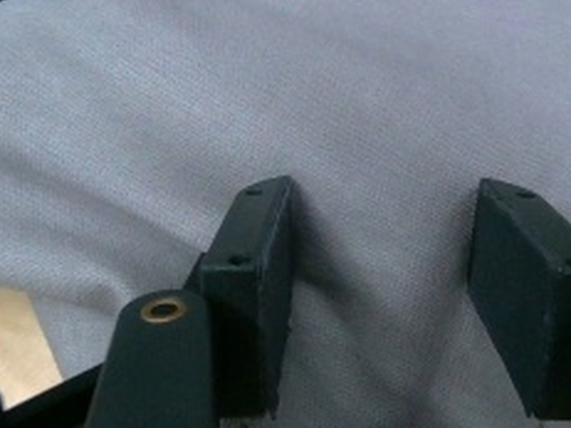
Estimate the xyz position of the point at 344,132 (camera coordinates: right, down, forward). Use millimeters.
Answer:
(12, -16, 106)

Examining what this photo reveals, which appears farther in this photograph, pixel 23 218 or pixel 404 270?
pixel 23 218

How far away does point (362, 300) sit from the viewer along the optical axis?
0.095 m

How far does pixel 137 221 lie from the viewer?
0.372 ft

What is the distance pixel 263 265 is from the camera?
0.240ft

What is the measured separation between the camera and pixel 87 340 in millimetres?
106

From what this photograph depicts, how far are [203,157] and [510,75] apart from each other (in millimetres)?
73

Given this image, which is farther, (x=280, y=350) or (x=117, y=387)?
(x=280, y=350)

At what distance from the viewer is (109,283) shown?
10.8cm

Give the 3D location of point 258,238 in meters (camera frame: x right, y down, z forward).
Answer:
(-0.004, 0.004, 0.078)

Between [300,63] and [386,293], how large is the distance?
5.4 centimetres

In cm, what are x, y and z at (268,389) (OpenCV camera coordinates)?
(-0.2, 2.4, 7.6)

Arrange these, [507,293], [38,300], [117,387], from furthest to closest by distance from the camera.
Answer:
[38,300]
[507,293]
[117,387]

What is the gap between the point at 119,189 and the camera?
11.5 centimetres

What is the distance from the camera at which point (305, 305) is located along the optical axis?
98 mm

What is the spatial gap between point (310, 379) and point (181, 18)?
0.289ft

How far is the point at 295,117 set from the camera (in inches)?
4.25

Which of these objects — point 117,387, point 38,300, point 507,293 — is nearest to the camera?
point 117,387

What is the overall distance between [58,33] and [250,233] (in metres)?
0.086

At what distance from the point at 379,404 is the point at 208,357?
1.66 inches

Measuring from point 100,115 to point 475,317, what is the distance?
3.50 inches

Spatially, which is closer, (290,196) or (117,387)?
(117,387)

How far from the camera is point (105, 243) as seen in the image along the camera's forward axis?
11.4 centimetres
